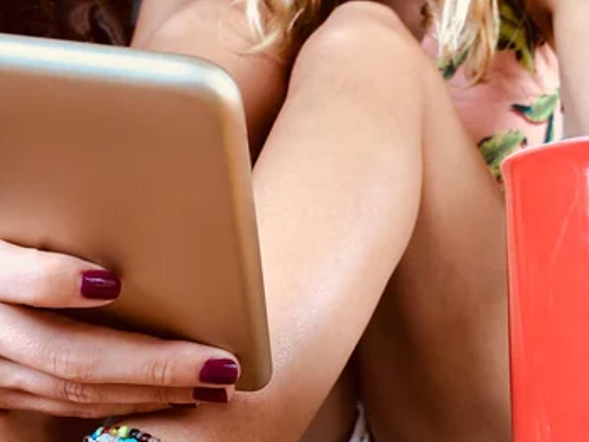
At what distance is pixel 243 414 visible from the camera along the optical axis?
373 mm

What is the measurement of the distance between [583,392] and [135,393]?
0.18 metres

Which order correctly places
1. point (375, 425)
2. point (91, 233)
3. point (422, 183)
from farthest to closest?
point (375, 425) → point (422, 183) → point (91, 233)

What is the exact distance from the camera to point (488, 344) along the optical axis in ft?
1.98

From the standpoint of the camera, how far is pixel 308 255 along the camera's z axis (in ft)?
1.33

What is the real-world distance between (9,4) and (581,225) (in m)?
0.87

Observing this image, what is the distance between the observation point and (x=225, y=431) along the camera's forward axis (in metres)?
0.37

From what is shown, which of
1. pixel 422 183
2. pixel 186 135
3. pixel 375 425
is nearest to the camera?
pixel 186 135

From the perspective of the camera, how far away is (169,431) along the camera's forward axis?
1.19 feet

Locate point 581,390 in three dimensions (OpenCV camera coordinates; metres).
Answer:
(0.08, 0.05, 0.25)

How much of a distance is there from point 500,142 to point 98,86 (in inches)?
25.1

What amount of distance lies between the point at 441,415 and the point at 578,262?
1.33ft

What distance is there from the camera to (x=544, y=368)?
0.26 metres

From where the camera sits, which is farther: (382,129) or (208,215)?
(382,129)

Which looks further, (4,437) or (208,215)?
(4,437)

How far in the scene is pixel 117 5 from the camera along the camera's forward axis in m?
1.37

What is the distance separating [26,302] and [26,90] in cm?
11

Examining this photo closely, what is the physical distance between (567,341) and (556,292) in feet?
0.05

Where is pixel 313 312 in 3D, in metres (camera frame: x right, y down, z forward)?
(0.01, 0.04, 0.40)

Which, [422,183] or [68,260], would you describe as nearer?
[68,260]

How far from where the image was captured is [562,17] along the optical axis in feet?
2.61

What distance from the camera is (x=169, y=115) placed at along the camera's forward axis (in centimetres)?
25

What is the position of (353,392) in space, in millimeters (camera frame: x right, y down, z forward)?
(49, 142, 718)
